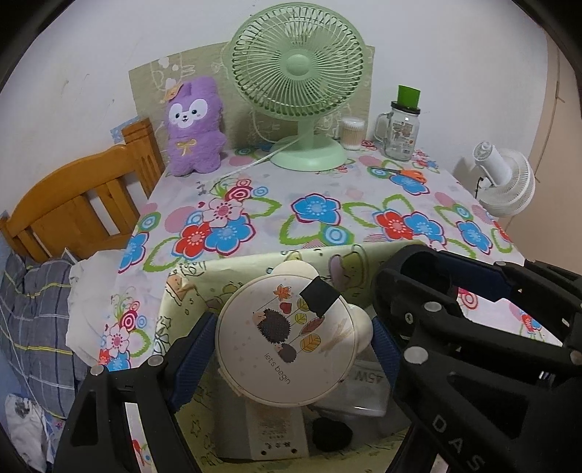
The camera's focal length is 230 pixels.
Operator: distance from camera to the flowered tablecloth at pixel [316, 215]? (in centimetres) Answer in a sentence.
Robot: In this image, the depth of the flowered tablecloth at pixel [316, 215] is roughly 33.3 centimetres.
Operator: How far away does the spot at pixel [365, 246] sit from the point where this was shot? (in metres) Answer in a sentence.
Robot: The range from the camera to the spot at pixel [365, 246] is 0.156 metres.
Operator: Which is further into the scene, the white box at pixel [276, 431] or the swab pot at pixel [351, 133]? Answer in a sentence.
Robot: Comparing the swab pot at pixel [351, 133] and the white box at pixel [276, 431], the more distant object is the swab pot.
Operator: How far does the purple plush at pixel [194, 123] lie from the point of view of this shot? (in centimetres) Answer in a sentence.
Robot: The purple plush at pixel [194, 123] lies at roughly 38.5 centimetres from the camera.
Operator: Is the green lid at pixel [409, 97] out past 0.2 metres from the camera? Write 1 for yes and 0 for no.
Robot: 1
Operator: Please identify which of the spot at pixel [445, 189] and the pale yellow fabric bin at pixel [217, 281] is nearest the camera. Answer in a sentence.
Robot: Of the spot at pixel [445, 189] and the pale yellow fabric bin at pixel [217, 281], the lower depth value goes to the pale yellow fabric bin at pixel [217, 281].
